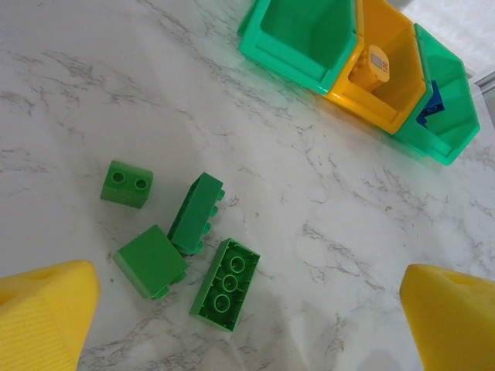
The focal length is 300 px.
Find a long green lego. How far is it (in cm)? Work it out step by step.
Location: (198, 208)
Endpoints: (181, 251), (212, 177)
Size in the image = √((212 - 181)² + (251 - 177)²) = 80 px
True size ≈ 6.5 cm
Distance from the camera = focal length · true size / size in the image = 300 · 6.5 / 80 = 24.4 cm
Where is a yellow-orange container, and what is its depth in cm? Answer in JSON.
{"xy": [385, 30], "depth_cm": 44.7}
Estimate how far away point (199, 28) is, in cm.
34.4
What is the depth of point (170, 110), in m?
0.288
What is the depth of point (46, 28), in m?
0.257
